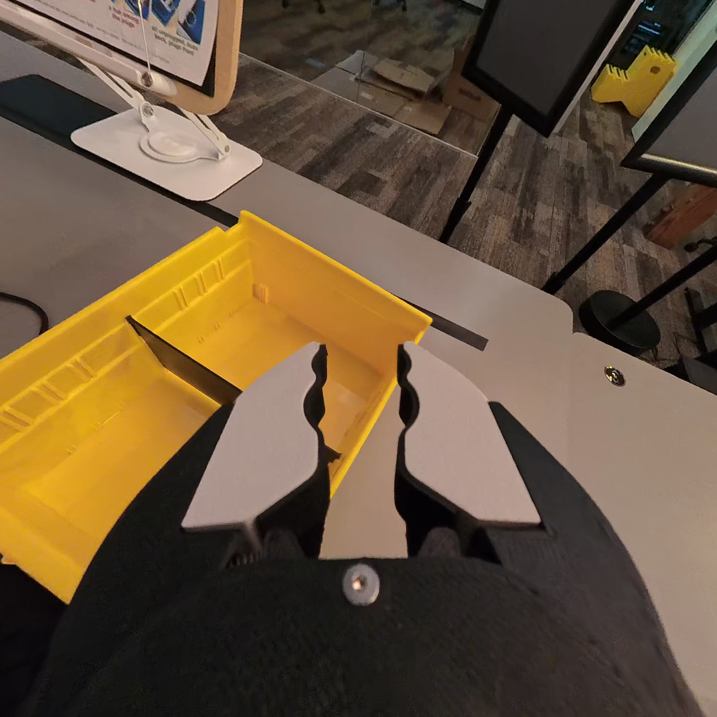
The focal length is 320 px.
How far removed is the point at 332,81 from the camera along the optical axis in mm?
2562

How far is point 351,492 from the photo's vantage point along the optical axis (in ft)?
0.97

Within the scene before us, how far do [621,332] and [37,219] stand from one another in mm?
1982

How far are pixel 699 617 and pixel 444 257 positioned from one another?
1.708 feet

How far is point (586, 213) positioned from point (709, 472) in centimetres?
244.3

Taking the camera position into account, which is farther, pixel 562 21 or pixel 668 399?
pixel 562 21

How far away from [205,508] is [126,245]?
441 millimetres

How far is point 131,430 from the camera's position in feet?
0.93

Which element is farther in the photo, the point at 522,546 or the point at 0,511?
the point at 0,511

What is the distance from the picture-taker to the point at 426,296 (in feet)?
1.47

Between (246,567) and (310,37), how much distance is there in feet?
13.83

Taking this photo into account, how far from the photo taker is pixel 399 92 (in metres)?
2.68

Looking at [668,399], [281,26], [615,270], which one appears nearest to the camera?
[668,399]

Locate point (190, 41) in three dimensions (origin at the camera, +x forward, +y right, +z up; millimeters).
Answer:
(312, -158, 301)

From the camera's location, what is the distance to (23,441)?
0.745 feet

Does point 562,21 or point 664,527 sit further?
point 562,21

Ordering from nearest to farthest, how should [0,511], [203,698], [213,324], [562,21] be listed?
[203,698], [0,511], [213,324], [562,21]

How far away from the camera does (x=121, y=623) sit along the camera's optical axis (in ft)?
0.16

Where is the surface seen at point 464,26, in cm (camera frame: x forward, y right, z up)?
(436.2, 146.4, 450.8)

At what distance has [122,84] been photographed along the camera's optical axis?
45.9 centimetres

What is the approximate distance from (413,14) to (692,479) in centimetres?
599.0

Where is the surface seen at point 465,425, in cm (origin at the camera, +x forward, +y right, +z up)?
(8.5, 2.9, -1.9)

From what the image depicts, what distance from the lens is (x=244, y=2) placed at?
3136 millimetres
